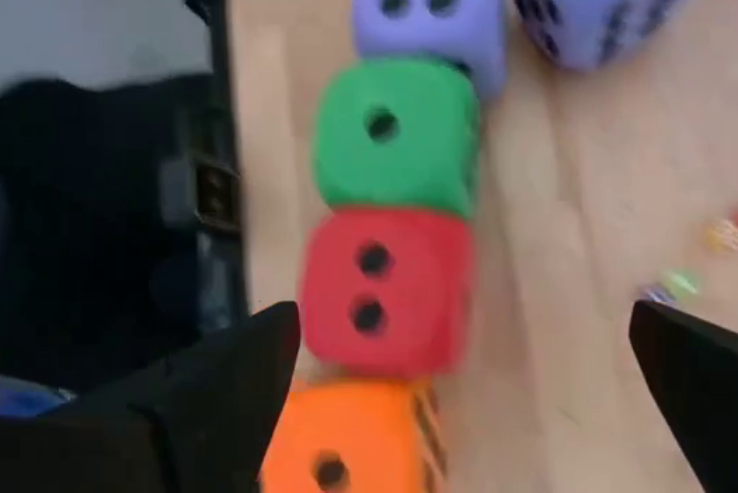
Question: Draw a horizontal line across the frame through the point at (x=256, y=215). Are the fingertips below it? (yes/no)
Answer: Yes

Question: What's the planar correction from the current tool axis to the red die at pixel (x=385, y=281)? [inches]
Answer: Left 1.0 inches and down 1.3 inches

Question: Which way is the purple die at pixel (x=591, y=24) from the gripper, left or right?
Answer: Right

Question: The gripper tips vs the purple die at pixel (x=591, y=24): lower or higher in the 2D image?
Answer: Lower

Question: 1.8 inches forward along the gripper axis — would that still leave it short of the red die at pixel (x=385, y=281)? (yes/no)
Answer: Yes

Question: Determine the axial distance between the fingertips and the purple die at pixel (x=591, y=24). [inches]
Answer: 5.9 inches

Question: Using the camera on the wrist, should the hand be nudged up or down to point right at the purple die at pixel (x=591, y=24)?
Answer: Up

